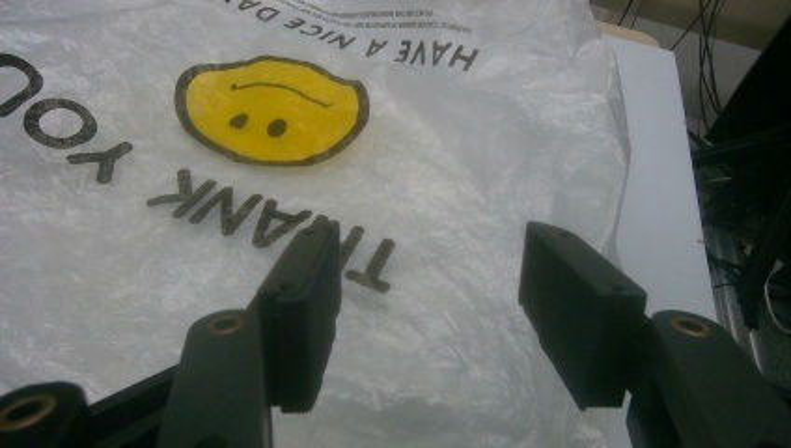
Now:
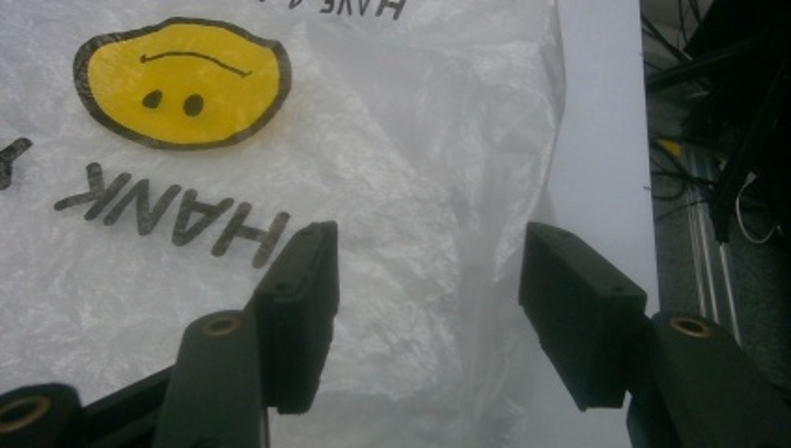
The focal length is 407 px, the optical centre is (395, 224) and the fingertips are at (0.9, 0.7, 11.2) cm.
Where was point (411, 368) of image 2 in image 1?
[483, 381]
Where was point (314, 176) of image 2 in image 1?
[387, 197]
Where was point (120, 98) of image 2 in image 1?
[211, 117]
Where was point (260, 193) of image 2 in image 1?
[336, 208]
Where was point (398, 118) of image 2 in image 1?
[470, 152]
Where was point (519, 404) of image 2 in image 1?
[596, 428]
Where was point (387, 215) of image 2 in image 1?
[457, 237]
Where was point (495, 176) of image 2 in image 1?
[565, 208]
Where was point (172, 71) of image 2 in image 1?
[259, 99]
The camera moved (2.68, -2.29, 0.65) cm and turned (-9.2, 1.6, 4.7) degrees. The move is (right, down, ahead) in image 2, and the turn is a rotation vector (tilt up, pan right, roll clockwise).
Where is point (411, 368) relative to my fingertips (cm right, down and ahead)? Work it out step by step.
Match in image 1: (483, 381)
Lens distortion: small
Corrected for the turn = (483, 381) rotated by (9.2, -1.6, -4.7) degrees = (477, 302)
Parallax in x = 477 - 411 = 66 px
Pixels from centre = 477 - 395 = 82 px
Depth = (focal length * move right - pixels from centre * move ahead) / parallax = (407 * 2.68 - 82 * 0.65) / 66 = (1090.76 - 53.3) / 66 = 1037.46 / 66 = 15.7 cm
Right of the camera = (x - centre x) * depth / focal length = (411 - 395) * 15.7 / 407 = 0.6 cm
Down from the camera = (y - centre y) * depth / focal length = (368 - 224) * 15.7 / 407 = 5.6 cm
From the fingertips = (right, down, depth) - fingertips = (0.6, 5.6, 15.7) - (0.9, 0.7, 11.2) = (-0.3, 4.9, 4.5) cm
Between the fingers? no
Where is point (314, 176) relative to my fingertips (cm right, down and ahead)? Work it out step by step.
Match in image 1: (387, 197)
Lens distortion: small
Corrected for the turn = (387, 197) rotated by (9.2, -1.6, -4.7) degrees = (370, 131)
Parallax in x = 370 - 314 = 56 px
Pixels from centre = 370 - 395 = -25 px
Depth = (focal length * move right - pixels from centre * move ahead) / parallax = (407 * 2.68 - (-25) * 0.65) / 56 = (1090.76 - (-16.25)) / 56 = 1107.01 / 56 = 19.8 cm
Right of the camera = (x - centre x) * depth / focal length = (314 - 395) * 19.8 / 407 = -3.9 cm
Down from the camera = (y - centre y) * depth / focal length = (176 - 224) * 19.8 / 407 = -2.3 cm
From the fingertips = (right, down, depth) - fingertips = (-3.9, -2.3, 19.8) - (0.9, 0.7, 11.2) = (-4.8, -3.0, 8.6) cm
Between the fingers? no
